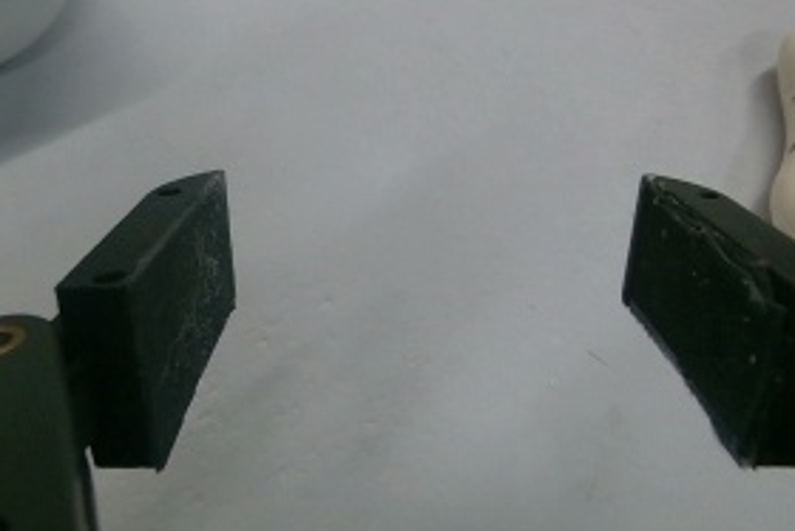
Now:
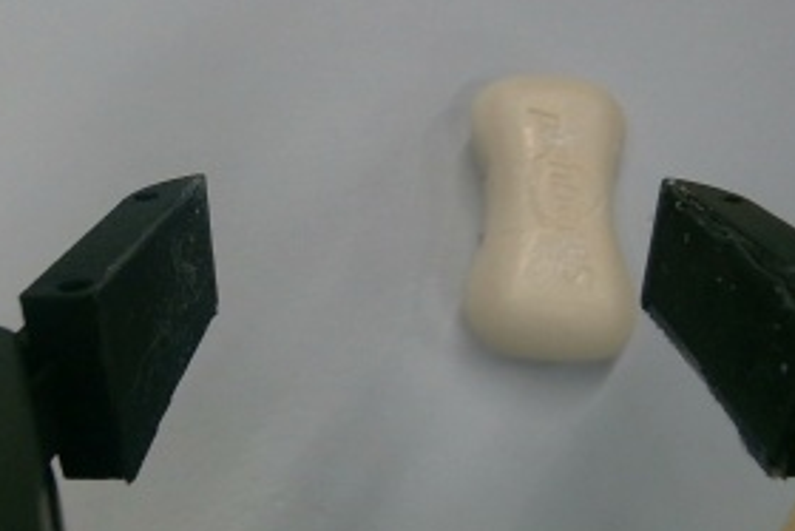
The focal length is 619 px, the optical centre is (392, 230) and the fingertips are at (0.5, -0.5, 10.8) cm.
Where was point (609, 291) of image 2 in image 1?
out of view
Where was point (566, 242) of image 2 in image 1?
out of view
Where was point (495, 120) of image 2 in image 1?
out of view
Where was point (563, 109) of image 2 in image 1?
out of view
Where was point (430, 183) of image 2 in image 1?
[721, 100]
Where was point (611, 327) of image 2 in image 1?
out of view
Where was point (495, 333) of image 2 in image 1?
out of view
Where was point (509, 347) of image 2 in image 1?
out of view
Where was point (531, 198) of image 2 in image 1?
out of view
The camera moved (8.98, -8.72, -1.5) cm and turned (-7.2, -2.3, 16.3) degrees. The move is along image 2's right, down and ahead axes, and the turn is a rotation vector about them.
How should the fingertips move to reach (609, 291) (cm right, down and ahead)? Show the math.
In image 1: out of view, so can't triangulate
Estimated depth ≈ 17.5 cm
Right of the camera = (x - centre x) · depth / focal length = (609 - 392) · 17.5 / 619 = 6.1 cm
Down from the camera = (y - centre y) · depth / focal length = (291 - 230) · 17.5 / 619 = 1.7 cm
Offset = (right, down, depth) - fingertips = (6.1, 1.7, 17.5) - (0.5, -0.5, 10.8) = (5.6, 2.2, 6.7) cm
If I closed now, would that point be between the fingertips? no
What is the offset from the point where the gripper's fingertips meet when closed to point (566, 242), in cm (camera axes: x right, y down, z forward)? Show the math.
In image 1: out of view, so can't triangulate
Estimated depth ≈ 17.8 cm
Right of the camera = (x - centre x) · depth / focal length = (566 - 392) · 17.8 / 619 = 5.0 cm
Down from the camera = (y - centre y) · depth / focal length = (242 - 230) · 17.8 / 619 = 0.3 cm
Offset = (right, down, depth) - fingertips = (5.0, 0.3, 17.8) - (0.5, -0.5, 10.8) = (4.5, 0.8, 7.0) cm
If I closed now, would that point be between the fingertips? no
